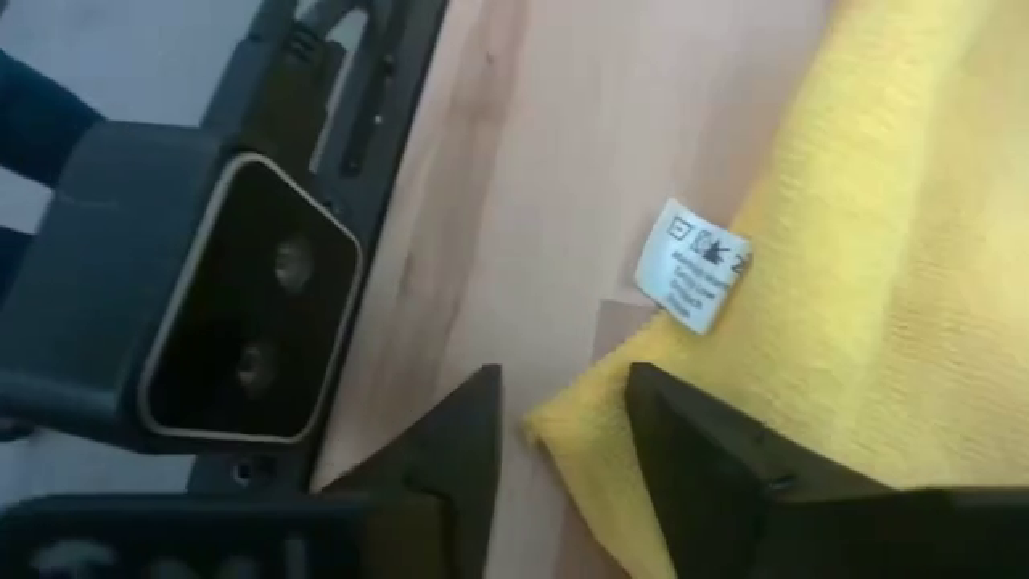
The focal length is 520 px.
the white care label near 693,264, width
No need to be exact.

I'd put it at 2 cm.

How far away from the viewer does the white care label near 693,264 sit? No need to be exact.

The white care label near 693,264 sits about 10 cm away.

